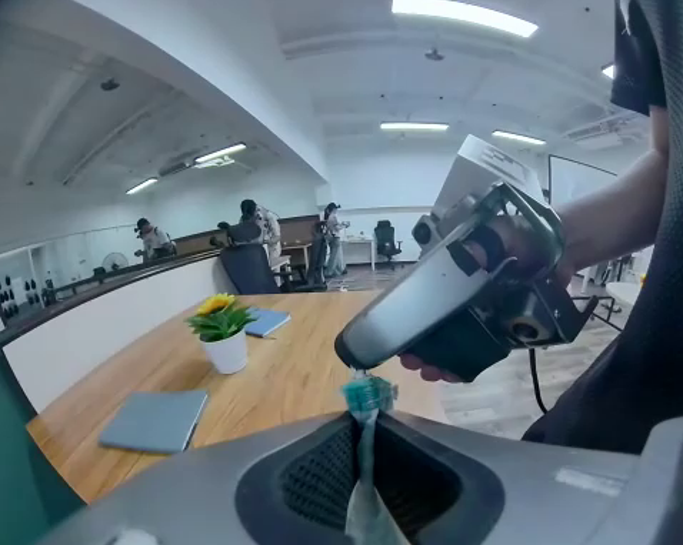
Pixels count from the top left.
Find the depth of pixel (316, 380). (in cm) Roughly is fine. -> 42 centimeters.
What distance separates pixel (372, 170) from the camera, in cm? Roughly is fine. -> 455 centimeters.
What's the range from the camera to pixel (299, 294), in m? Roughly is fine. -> 1.02 meters.
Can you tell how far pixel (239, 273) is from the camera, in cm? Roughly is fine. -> 123 centimeters.
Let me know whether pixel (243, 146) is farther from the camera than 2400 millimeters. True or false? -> True.
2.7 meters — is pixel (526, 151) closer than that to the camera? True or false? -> False.
